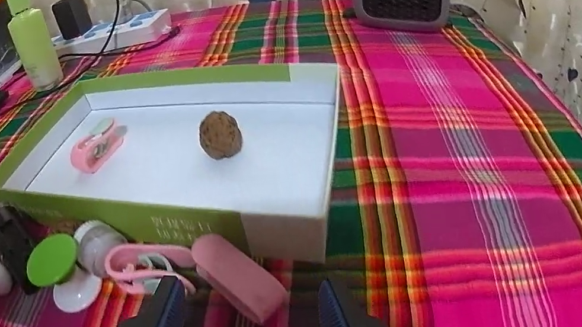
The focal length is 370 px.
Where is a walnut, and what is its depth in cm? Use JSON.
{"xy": [220, 135], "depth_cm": 23.3}
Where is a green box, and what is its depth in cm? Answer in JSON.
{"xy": [133, 221], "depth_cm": 19.1}
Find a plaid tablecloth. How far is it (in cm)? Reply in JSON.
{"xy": [489, 164], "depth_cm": 20.4}
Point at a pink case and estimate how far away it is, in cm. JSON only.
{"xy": [237, 280], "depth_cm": 15.5}
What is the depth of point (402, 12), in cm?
35.0
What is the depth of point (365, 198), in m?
0.20
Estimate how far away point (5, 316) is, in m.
0.18
